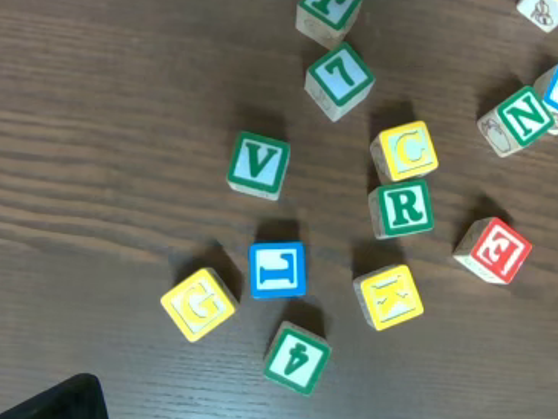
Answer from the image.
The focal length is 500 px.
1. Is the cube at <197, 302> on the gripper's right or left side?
Left
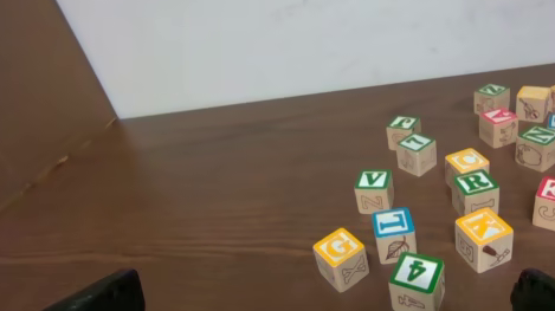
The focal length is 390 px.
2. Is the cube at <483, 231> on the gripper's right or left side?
Right
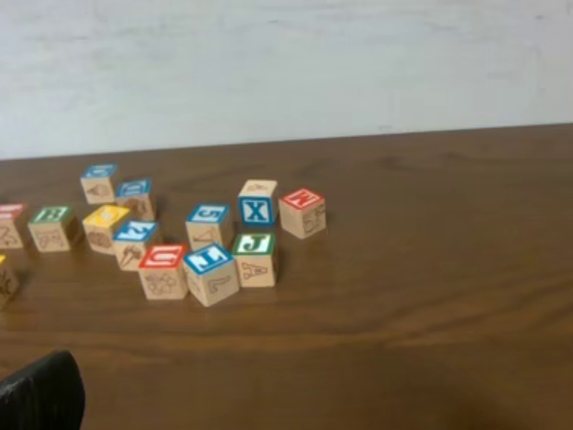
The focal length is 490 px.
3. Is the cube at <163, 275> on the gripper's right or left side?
Left
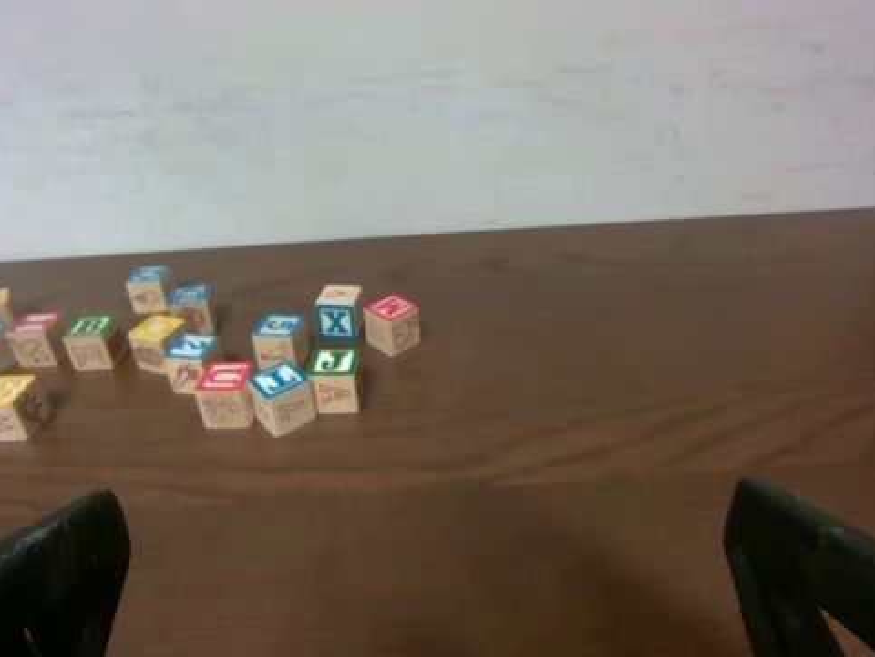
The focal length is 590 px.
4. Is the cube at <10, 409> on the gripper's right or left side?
Left
